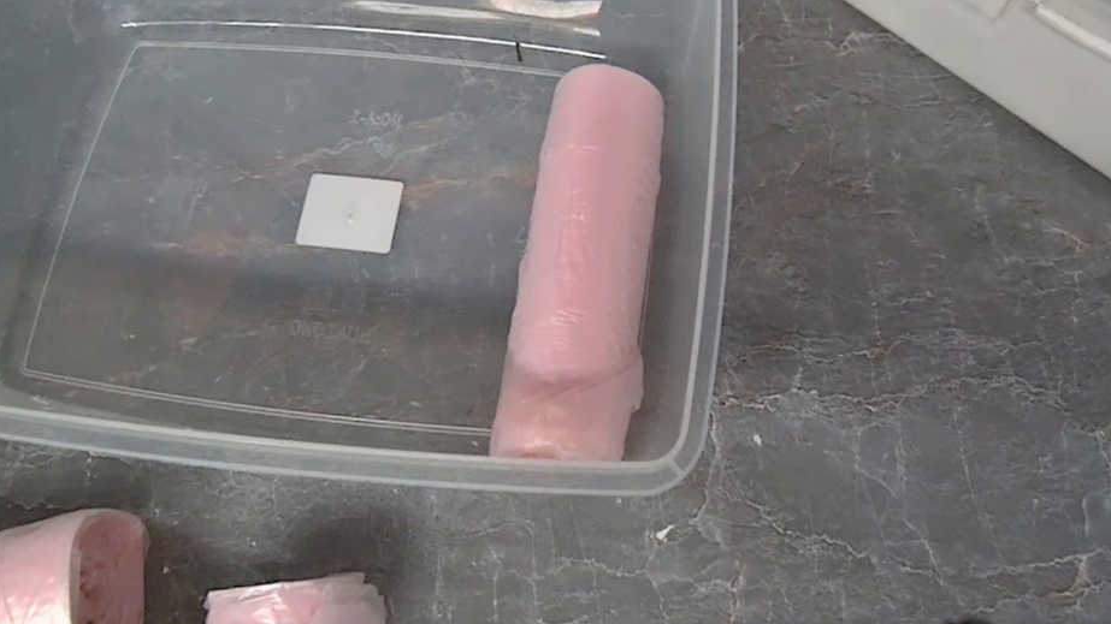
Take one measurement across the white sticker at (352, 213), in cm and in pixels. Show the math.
Real size ≈ 4.0 cm
Edge pixels: (303, 208), (396, 218)
Size in the image = sqrt((396 - 303)^2 + (218 - 208)^2) = 94 px
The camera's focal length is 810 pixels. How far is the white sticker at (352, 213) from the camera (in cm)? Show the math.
Distance = focal length * real size / size in the image = 810 * 4.0 / 94 = 34.5 cm
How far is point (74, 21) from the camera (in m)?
0.371
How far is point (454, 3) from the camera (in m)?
0.362
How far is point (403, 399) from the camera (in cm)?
31.9
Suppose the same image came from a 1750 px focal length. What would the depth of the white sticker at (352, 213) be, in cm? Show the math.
Distance = focal length * real size / size in the image = 1750 * 4.0 / 94 = 74.5 cm
